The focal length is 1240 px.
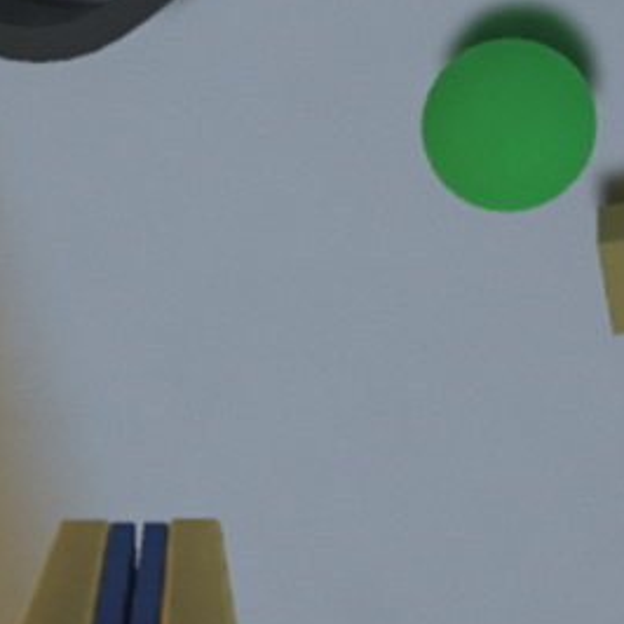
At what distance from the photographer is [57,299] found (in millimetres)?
382

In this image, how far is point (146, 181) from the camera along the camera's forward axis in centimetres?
35.8

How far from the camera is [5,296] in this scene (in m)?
0.386

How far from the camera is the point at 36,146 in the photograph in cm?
36.0
